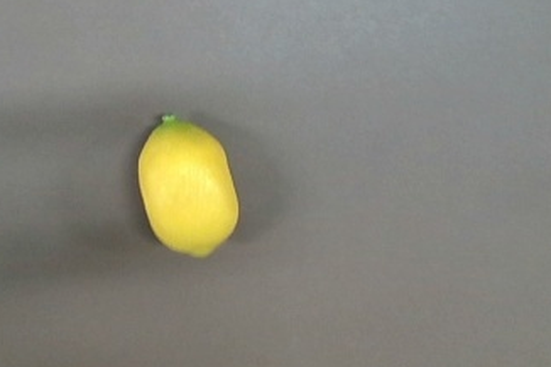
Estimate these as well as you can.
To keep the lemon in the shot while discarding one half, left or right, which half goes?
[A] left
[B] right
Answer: [B]
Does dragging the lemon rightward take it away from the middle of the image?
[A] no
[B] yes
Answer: [A]
